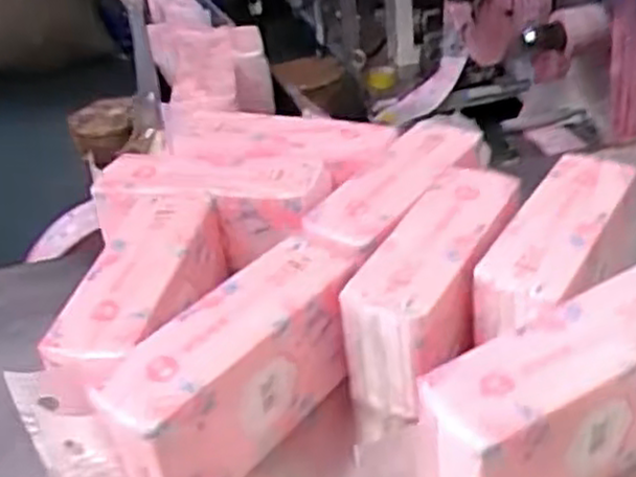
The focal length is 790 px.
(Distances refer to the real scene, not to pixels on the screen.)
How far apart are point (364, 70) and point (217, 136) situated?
197.4 centimetres

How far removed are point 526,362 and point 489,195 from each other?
0.794 feet

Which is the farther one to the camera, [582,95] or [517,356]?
[582,95]

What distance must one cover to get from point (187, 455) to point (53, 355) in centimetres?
14.8

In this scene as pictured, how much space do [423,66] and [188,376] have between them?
7.949 feet

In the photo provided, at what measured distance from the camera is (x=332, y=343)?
0.766 metres

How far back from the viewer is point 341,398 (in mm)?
808

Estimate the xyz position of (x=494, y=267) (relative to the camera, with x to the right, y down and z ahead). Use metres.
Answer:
(0.161, 0.026, 0.719)

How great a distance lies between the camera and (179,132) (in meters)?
1.003

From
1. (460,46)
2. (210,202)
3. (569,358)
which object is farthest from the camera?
(460,46)

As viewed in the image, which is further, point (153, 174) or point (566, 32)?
point (566, 32)

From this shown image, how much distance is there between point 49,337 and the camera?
71.1 centimetres

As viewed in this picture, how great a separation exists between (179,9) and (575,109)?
125.4 centimetres

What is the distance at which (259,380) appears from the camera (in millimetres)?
690

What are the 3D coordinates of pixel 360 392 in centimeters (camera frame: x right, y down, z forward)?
(4.1, 14.6, 75.9)

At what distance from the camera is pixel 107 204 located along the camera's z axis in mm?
916

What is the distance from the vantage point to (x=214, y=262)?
0.887 meters

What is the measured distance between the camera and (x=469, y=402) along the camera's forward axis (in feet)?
1.928

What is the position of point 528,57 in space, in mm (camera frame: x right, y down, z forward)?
(666, -574, 2448)

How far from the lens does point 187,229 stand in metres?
0.831

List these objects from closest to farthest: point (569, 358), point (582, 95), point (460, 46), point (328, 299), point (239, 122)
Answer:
point (569, 358), point (328, 299), point (239, 122), point (582, 95), point (460, 46)

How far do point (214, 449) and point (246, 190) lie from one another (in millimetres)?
311

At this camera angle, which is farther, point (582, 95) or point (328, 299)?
point (582, 95)
